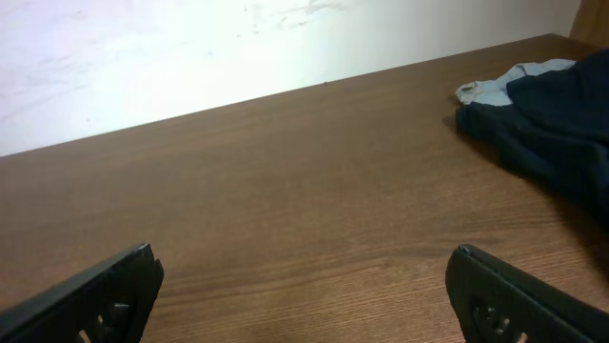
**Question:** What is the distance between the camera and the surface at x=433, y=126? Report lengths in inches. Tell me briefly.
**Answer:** Somewhere near 16.5 inches.

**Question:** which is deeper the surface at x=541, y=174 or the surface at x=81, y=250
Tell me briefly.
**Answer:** That would be the surface at x=81, y=250.

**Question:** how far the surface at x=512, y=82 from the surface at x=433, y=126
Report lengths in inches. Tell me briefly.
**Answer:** About 5.6 inches apart.

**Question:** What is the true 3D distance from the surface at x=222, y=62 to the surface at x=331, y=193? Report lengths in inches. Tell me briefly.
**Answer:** 13.9 inches or so.

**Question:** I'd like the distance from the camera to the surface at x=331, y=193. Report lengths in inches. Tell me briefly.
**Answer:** Close to 13.6 inches.

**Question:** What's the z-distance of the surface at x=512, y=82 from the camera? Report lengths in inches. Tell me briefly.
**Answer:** Depth: 17.3 inches.

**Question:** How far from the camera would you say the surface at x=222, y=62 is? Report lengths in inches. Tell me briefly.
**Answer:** It's 21.9 inches away.

